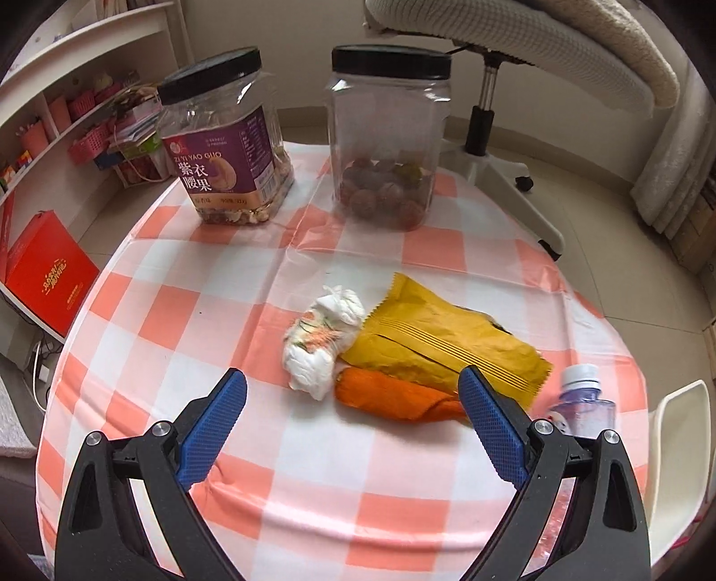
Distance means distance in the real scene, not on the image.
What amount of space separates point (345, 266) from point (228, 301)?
0.331 ft

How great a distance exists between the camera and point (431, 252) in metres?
0.23

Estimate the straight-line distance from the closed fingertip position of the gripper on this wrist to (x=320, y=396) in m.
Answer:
0.04

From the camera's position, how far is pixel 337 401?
0.17m

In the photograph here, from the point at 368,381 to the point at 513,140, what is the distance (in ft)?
3.80

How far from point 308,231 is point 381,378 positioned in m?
0.15

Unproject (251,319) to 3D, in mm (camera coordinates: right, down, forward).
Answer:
(-77, 18, 200)

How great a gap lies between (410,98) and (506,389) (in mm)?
201

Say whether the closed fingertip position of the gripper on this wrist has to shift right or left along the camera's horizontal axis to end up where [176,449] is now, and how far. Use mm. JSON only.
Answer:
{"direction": "left", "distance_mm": 50}

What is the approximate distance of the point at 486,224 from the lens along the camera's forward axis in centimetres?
25.1

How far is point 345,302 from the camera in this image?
0.17 meters

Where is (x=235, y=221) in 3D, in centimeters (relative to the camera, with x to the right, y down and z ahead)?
(-11.9, -7.6, 25.6)

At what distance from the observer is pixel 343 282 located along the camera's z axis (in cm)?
21.4

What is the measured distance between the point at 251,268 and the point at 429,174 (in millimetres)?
174

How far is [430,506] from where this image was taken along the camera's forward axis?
127 mm

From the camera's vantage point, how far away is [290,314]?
198 millimetres

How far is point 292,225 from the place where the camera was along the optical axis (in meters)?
0.25

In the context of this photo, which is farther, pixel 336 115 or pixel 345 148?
pixel 345 148

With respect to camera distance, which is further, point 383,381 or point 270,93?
point 270,93

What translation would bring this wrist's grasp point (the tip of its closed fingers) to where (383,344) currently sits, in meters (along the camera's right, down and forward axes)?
(0.020, -0.003, 0.044)

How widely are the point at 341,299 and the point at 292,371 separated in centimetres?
5.3

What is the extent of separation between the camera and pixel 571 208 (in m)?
0.69

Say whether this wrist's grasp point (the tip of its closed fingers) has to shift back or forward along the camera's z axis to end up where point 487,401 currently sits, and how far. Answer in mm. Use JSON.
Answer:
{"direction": "back", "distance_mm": 48}

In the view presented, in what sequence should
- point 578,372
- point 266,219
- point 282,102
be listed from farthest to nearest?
point 282,102 → point 266,219 → point 578,372

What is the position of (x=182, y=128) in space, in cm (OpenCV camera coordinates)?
(-13.7, -13.5, 16.0)

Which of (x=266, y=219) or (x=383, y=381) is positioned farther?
(x=266, y=219)

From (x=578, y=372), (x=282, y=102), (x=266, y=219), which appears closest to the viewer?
(x=578, y=372)
